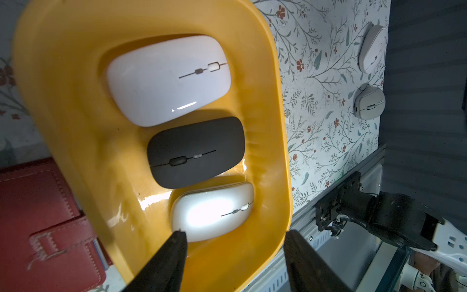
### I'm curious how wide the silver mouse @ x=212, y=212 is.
5.6 cm

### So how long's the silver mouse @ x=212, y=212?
10.4 cm

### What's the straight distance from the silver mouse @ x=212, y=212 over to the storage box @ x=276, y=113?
11.9 cm

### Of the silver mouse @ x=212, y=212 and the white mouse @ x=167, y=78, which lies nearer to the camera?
the white mouse

